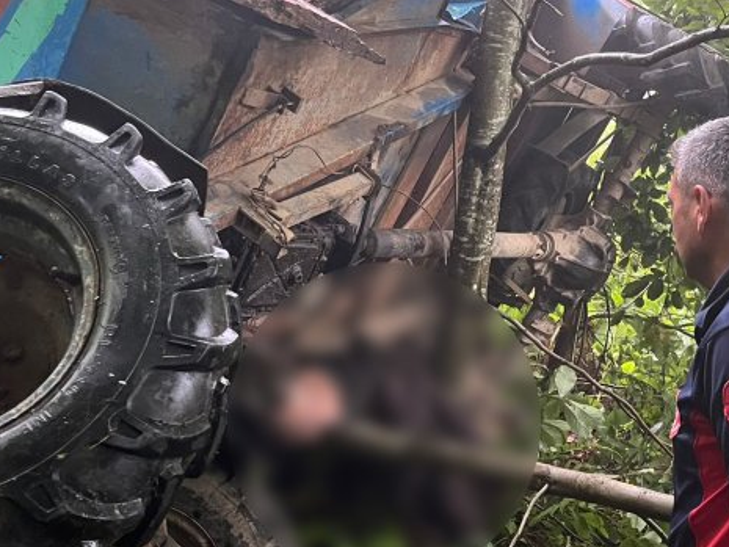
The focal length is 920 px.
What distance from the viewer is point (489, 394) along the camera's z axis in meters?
2.67

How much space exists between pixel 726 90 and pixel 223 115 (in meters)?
3.33

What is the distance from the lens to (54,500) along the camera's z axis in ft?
5.67

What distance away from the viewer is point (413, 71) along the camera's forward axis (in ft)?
15.2

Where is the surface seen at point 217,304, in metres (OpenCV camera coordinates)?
(-0.32, 0.07, 2.07)

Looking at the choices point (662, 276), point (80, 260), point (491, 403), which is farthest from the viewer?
point (662, 276)

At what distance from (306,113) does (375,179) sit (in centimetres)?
51

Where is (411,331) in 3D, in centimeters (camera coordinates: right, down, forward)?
(14, 18, 274)

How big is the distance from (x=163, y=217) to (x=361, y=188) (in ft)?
7.07

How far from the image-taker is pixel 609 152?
20.6 ft

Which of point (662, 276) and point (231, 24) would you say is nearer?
point (231, 24)

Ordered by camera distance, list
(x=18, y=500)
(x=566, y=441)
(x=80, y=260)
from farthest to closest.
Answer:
(x=566, y=441) > (x=80, y=260) > (x=18, y=500)

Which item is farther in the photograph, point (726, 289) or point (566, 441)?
point (566, 441)

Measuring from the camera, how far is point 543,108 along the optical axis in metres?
5.77

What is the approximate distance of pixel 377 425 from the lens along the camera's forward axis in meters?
2.56

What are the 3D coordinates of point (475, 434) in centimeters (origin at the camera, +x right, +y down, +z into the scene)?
(33, 47, 265)

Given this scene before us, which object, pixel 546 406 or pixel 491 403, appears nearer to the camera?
pixel 491 403

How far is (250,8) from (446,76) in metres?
1.96

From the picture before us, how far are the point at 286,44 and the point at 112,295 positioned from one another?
1.93 meters

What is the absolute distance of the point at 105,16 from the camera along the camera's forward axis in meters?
3.46

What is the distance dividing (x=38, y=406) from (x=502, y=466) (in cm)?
142

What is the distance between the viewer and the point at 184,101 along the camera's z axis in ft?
11.6

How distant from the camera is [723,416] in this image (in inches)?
79.5
